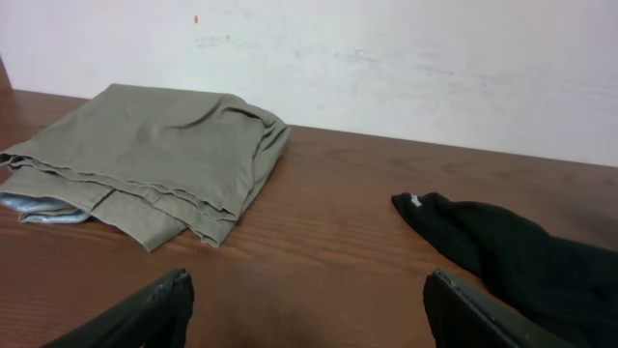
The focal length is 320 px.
<question>lateral offset of the black garment located at (511, 261) from the gripper fingers (millimeters)?</question>
<answer>Close to 215 millimeters right.</answer>
<question>How far must the end effector move forward until its tips are level with the black garment located at (511, 261) (millimeters)?</question>
<answer>189 millimeters ahead.</answer>
